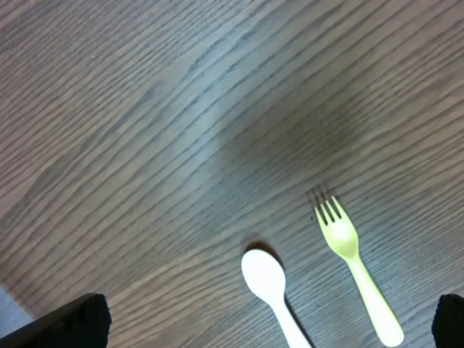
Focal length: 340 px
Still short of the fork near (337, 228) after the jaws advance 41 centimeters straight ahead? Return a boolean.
false

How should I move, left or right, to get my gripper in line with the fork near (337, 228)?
right

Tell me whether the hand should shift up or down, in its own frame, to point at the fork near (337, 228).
down

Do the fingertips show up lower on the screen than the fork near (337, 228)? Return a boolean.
true

